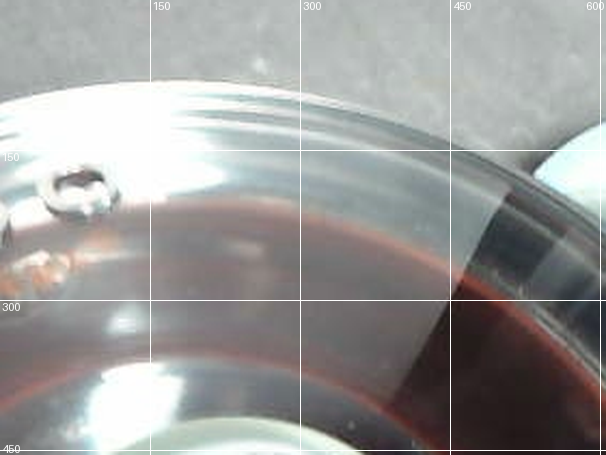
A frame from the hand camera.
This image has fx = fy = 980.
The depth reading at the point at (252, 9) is 0.422 m.
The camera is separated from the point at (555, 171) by 0.380 m.
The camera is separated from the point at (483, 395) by 0.226 m.
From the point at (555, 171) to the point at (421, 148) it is 0.172 m.
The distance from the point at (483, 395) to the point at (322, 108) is 0.076 m.
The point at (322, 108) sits 0.224 m from the camera.
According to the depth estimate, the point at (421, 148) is 0.223 m from the camera.
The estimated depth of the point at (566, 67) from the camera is 0.429 m.
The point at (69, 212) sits 0.210 m from the camera.
